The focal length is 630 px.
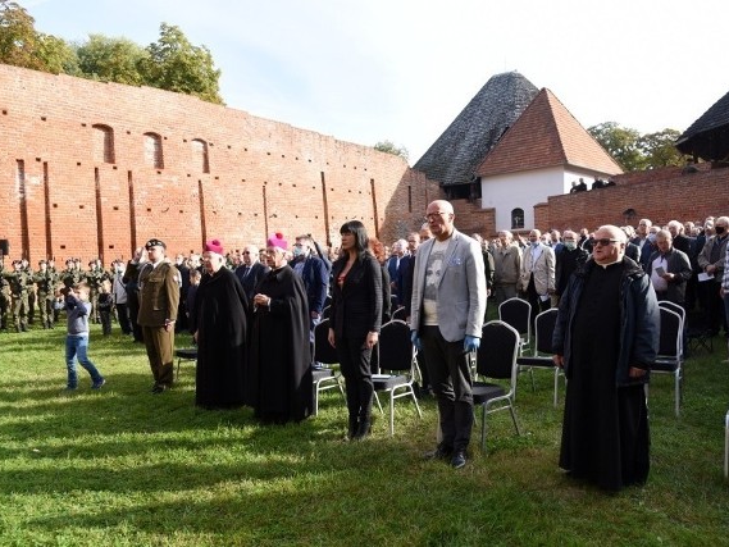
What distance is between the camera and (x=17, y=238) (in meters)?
21.6

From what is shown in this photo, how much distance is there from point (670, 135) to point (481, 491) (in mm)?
44991

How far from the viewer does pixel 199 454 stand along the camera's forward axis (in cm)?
567

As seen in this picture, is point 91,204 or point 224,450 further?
point 91,204

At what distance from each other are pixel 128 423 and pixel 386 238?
28634 mm

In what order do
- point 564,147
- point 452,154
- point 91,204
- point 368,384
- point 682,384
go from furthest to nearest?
point 452,154 > point 564,147 > point 91,204 > point 682,384 > point 368,384

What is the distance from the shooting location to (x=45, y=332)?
16.0 meters

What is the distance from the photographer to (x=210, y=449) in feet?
19.1

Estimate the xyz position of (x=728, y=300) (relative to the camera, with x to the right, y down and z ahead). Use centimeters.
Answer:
(490, 36, 837)

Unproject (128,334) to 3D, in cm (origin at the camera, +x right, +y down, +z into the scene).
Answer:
(-532, 139, 1445)

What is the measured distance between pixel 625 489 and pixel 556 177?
92.5 ft

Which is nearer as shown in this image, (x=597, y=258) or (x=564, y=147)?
(x=597, y=258)

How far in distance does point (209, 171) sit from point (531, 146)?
15.9 metres

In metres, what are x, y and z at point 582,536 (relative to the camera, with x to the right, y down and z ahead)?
(1.32, 1.59, 3.79)

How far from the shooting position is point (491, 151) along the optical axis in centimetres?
3359

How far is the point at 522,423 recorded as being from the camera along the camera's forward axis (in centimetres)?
622

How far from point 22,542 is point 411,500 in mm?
2489

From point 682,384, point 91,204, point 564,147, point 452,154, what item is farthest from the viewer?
point 452,154

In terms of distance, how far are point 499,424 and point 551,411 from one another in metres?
0.79

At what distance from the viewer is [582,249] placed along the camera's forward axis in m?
10.5

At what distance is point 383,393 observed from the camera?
25.3ft

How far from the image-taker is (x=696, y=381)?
7617 millimetres

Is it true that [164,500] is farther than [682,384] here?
No
